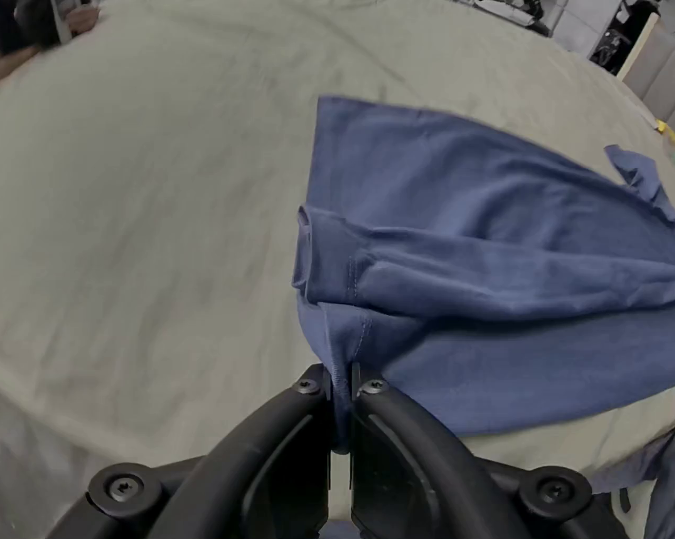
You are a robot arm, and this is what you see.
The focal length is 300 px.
Question: in the picture how much farther away point 567,33 is than point 131,70
Answer in inches.
Answer: 59 inches

Question: Estimate the real-world distance between point 85,312 and point 131,70. Answer in inches.
Answer: 13 inches

Question: Please compute the straight-line distance between point 469,230 and point 287,44. Answer in inches.
Answer: 13 inches

Question: Camera distance of point 469,230 in inches?
Answer: 8 inches

Question: Check whether the distance from the camera to point 425,364 exceeds 10 inches. True or false?
Answer: false

Question: Distance of point 85,312 from the lens in inches?
Answer: 6 inches

